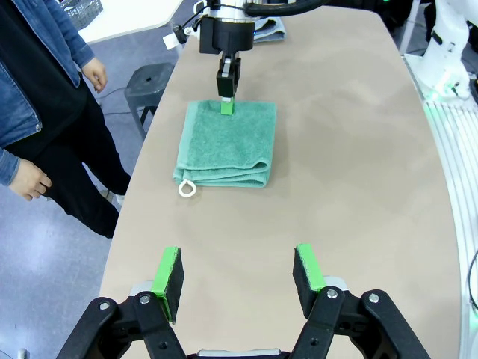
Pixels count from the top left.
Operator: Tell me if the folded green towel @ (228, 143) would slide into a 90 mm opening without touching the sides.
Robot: nope
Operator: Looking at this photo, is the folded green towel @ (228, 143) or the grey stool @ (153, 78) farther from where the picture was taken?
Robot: grey stool
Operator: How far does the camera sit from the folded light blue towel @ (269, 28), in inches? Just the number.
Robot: 24.8
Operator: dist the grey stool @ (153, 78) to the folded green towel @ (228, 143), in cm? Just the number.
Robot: 112.0
